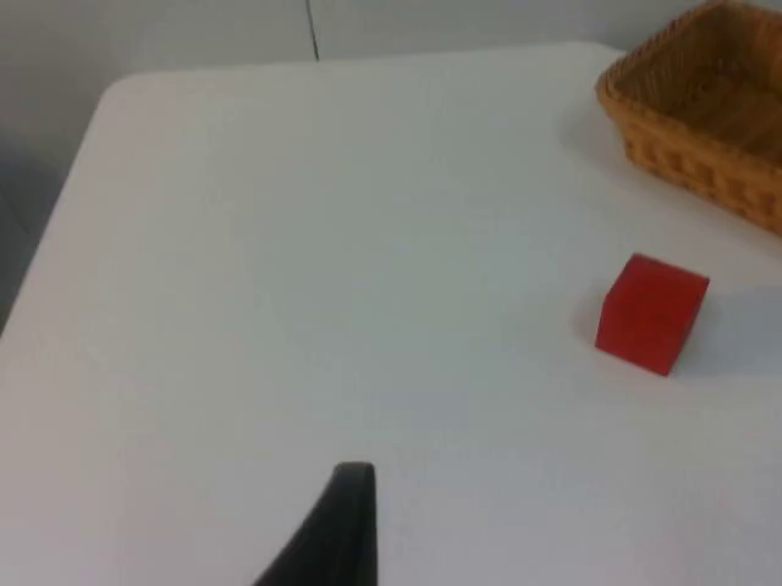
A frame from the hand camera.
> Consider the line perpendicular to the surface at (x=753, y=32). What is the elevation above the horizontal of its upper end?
18°
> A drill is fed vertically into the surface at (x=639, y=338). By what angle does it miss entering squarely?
89°
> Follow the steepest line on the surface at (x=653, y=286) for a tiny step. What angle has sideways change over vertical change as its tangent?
88°
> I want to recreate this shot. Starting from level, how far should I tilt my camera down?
47°
